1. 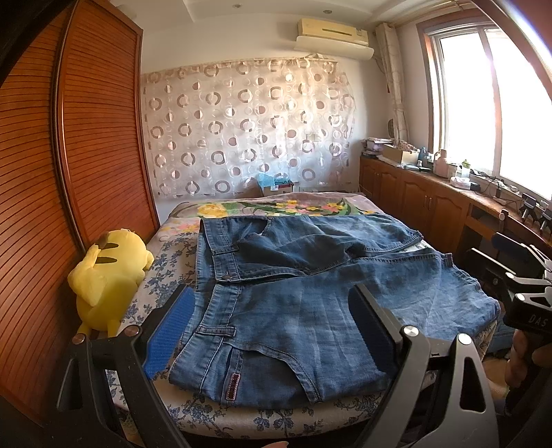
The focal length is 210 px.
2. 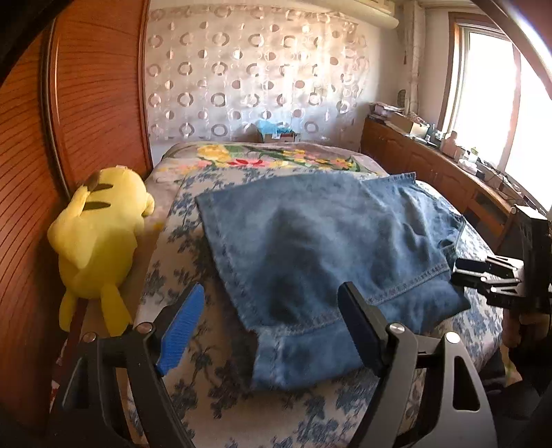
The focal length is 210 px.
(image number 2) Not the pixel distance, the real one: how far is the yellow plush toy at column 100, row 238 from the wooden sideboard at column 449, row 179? Somewhere around 1.87 m.
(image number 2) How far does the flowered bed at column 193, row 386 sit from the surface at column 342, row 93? It's about 2.34 m.
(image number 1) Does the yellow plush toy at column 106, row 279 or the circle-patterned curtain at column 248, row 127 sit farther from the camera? The circle-patterned curtain is deeper.
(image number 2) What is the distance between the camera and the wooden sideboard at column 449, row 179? Approximately 1.12 m.
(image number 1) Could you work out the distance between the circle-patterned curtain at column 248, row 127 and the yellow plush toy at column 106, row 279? Straight line: 1.89 m.
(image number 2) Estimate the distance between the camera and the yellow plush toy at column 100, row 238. The yellow plush toy at column 100, row 238 sits about 0.37 m away.
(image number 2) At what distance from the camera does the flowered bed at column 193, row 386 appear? That's 0.13 m.
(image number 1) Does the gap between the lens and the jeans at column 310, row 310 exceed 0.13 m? yes
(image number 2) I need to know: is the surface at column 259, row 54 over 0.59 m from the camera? yes
